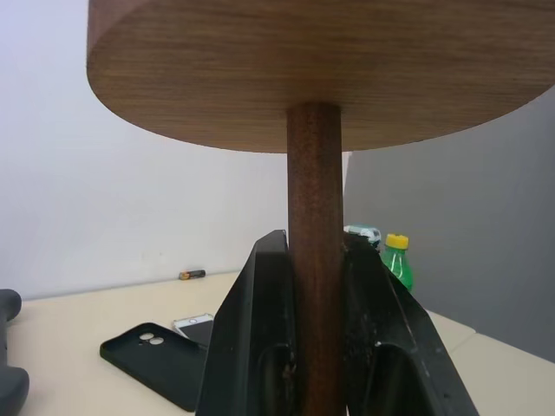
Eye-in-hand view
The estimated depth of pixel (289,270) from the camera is 0.074 meters.
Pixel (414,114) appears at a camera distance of 0.092 meters.
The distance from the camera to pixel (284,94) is 0.078 meters.
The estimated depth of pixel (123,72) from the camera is 0.068 meters.
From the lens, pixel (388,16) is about 0.050 meters away.
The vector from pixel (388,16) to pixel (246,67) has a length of 0.027 meters.
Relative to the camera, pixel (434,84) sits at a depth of 0.073 meters.
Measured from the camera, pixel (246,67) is 0.066 meters away.
